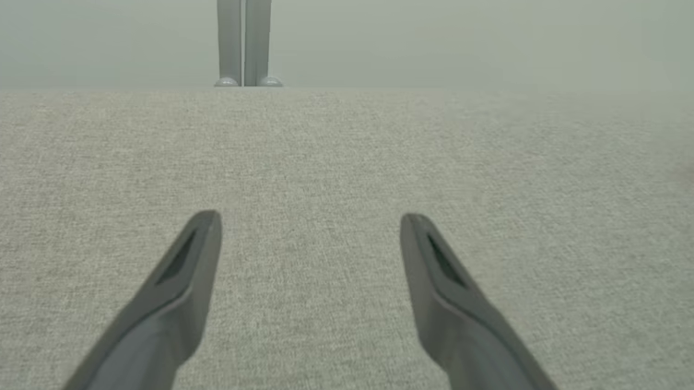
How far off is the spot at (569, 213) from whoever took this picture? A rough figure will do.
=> About 26 centimeters.
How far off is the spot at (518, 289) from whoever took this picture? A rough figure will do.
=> About 21 centimeters.
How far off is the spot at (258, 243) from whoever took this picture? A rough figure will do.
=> About 21 centimeters.
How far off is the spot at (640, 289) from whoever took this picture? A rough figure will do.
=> About 22 centimeters.
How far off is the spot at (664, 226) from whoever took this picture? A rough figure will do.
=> About 27 centimeters.
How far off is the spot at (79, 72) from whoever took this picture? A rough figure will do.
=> About 60 centimeters.
